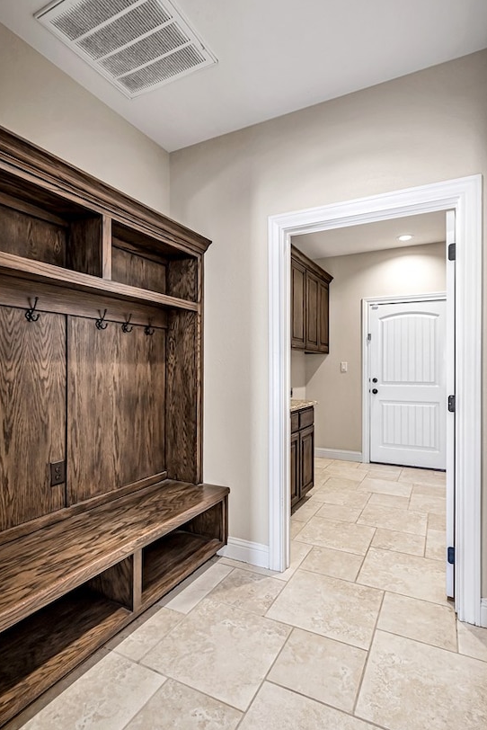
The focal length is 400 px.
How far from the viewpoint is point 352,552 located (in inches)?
104

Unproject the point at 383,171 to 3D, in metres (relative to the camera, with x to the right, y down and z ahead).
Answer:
(0.76, -1.05, 2.16)

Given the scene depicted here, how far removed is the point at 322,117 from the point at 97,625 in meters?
2.88

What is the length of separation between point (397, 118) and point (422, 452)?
3.72 meters

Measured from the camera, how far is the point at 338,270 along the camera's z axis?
5218 millimetres

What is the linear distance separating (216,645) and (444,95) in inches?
112

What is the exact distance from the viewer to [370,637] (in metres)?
1.84

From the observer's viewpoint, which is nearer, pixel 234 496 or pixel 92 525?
pixel 92 525

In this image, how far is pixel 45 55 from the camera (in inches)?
78.2

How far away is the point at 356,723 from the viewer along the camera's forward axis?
1.40 meters

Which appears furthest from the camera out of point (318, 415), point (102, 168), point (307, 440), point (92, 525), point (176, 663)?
point (318, 415)

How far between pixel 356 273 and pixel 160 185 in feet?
10.1

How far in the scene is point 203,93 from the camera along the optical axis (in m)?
2.27

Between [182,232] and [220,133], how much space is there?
0.77m

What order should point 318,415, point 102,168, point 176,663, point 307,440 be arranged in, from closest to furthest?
1. point 176,663
2. point 102,168
3. point 307,440
4. point 318,415

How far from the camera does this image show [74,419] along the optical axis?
2.14 m

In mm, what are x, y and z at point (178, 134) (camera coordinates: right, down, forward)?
(-433, -1535, 2672)

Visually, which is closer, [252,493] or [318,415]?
[252,493]

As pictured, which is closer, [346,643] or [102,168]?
[346,643]

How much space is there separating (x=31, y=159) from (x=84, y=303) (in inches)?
29.1

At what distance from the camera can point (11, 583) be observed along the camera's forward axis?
4.92 feet

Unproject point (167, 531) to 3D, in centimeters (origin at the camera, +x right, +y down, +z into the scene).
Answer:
(-39, 86, 207)

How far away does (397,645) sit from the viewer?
1.79m
